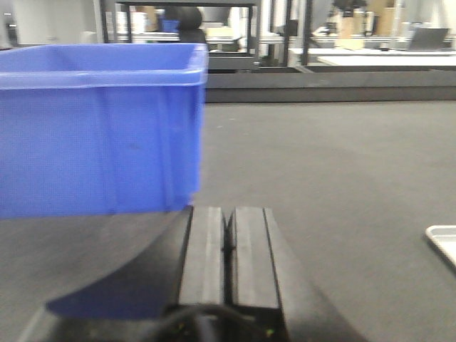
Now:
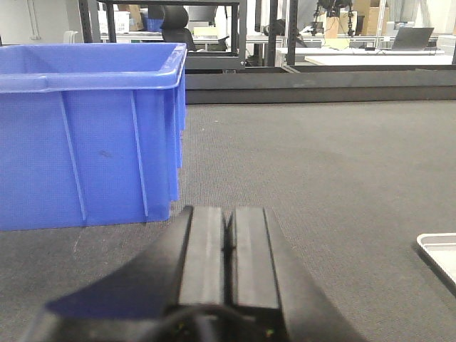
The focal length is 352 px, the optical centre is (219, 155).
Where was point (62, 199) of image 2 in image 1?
[93, 187]
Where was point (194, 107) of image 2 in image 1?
[210, 106]
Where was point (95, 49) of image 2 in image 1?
[120, 49]
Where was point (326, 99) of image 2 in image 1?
[340, 98]
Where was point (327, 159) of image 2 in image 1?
[340, 156]
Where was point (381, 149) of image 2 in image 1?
[394, 147]
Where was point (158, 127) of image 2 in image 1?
[183, 122]
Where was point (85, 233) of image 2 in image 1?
[114, 219]
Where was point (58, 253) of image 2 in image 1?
[91, 236]
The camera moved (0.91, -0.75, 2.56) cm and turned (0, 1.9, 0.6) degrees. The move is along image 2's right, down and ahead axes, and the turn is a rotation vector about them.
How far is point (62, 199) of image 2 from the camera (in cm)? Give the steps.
In image 1: (93, 187)
Lens distortion: small
With the camera's turn undone = (93, 187) rotated by (0, -1.9, -0.6) degrees = (80, 189)
Shift in x = 80 - 62 = 18 px
Pixels from centre = 80 - 219 = -139 px
Depth = (focal length · move right - pixels from centre · move ahead) / shift = (352 · 0.91 - (-139) · 2.56) / 18 = (320.32 - (-355.84)) / 18 = 676.16 / 18 = 37.6 cm
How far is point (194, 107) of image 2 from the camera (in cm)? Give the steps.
In image 1: (210, 106)
Lens distortion: small
With the camera's turn undone = (210, 106) rotated by (0, -1.9, -0.6) degrees = (198, 106)
Shift in x = 198 - 194 = 4 px, too small to triangulate
Estimated depth ≈ 89.3 cm
